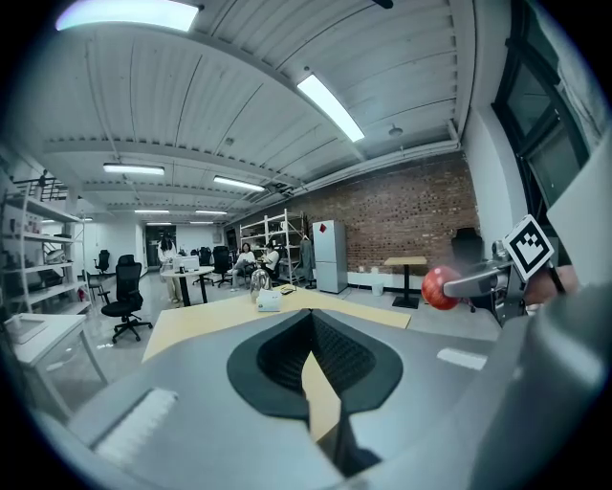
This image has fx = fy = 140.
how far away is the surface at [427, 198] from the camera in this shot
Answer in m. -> 2.07 m
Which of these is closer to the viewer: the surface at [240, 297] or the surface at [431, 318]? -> The surface at [240, 297]
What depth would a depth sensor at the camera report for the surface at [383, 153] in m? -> 2.49 m
